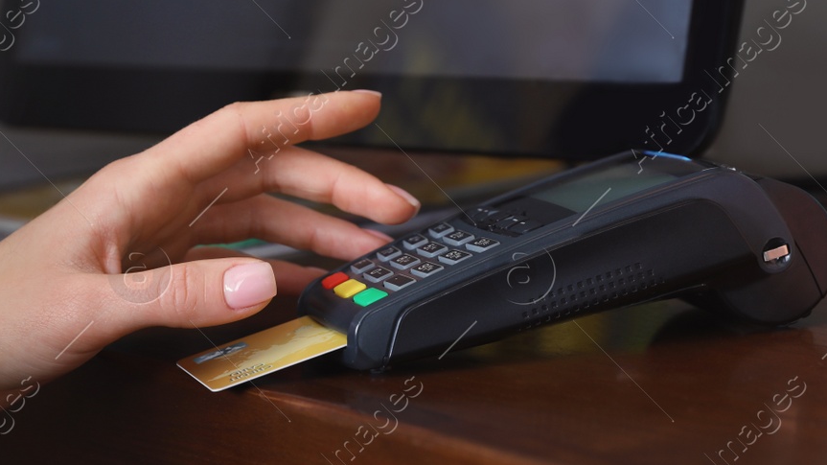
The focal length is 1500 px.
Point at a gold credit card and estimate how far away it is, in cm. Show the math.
Position in the image: (263, 354)
Edges: (188, 374), (346, 334)
Apparent size = √((346 - 188)² + (374 - 334)²) = 163 px
Actual size ≈ 4.9 cm
Depth = focal length · actual size / apparent size = 1500 · 4.9 / 163 = 45.1 cm
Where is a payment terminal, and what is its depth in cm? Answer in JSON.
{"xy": [585, 259], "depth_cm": 44.1}
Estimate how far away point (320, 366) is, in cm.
44.7
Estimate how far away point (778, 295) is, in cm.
46.2
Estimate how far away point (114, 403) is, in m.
0.473
